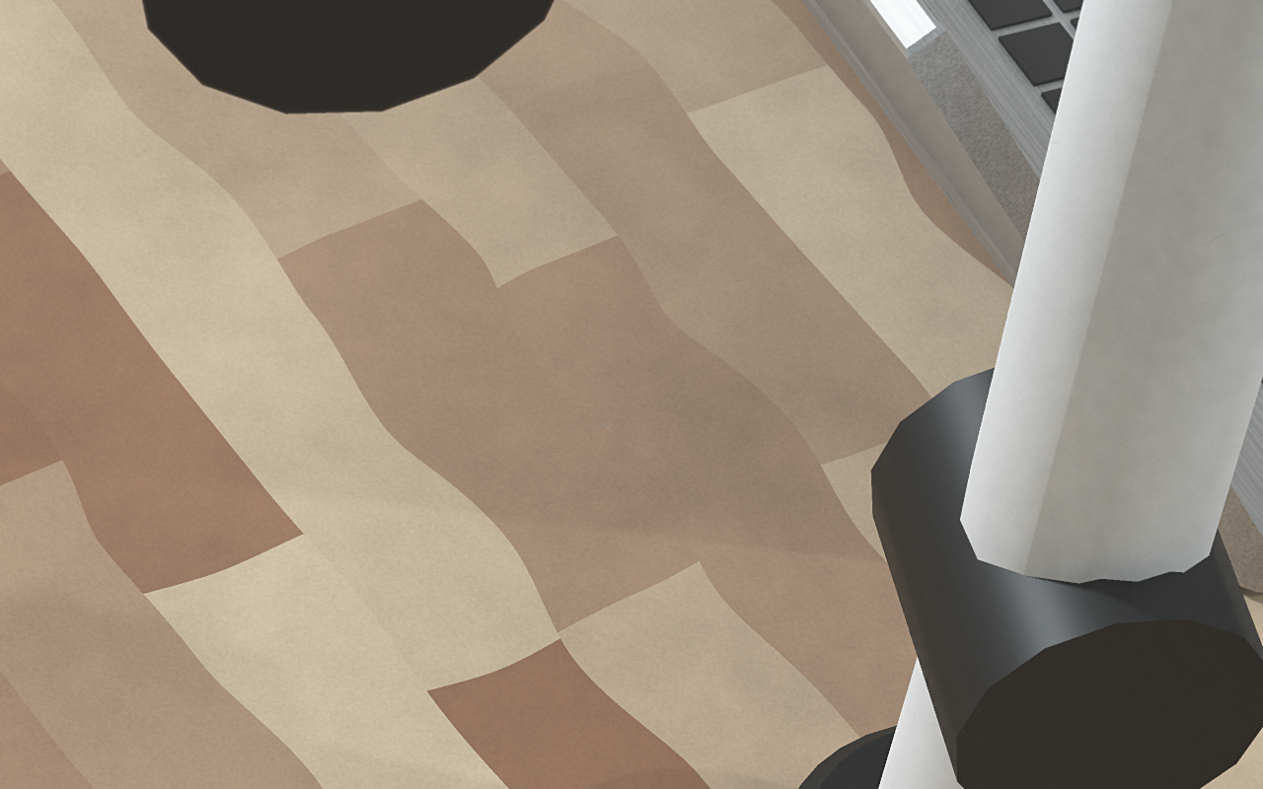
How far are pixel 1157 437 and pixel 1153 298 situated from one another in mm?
32

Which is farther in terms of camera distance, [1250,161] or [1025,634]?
[1025,634]

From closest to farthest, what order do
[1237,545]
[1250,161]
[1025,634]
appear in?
[1250,161] → [1025,634] → [1237,545]

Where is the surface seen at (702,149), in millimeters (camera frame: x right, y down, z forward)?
(15, -53, 1054)

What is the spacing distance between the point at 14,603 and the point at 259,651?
1.90 inches

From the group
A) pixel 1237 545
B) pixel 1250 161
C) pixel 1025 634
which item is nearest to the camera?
pixel 1250 161

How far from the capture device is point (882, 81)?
1010mm

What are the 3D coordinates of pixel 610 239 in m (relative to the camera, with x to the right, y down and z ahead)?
(-0.005, -0.033, 1.030)

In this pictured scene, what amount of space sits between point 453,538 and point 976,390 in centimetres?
17.0

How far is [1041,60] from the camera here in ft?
3.510

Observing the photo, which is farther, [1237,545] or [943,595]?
[1237,545]

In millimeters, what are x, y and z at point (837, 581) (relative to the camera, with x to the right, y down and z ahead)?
(41, 38, 971)

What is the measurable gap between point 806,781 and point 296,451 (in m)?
0.142

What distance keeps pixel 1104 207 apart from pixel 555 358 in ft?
0.914

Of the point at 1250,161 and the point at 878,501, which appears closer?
the point at 1250,161

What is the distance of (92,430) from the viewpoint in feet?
3.181

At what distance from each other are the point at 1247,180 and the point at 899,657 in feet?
0.820

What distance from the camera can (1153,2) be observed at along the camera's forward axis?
2.328ft

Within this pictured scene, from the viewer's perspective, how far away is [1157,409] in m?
0.764

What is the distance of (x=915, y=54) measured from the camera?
0.799 meters

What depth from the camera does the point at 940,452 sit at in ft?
2.700

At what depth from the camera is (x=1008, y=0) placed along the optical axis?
42.62 inches

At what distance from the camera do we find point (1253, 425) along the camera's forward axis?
3.288 ft
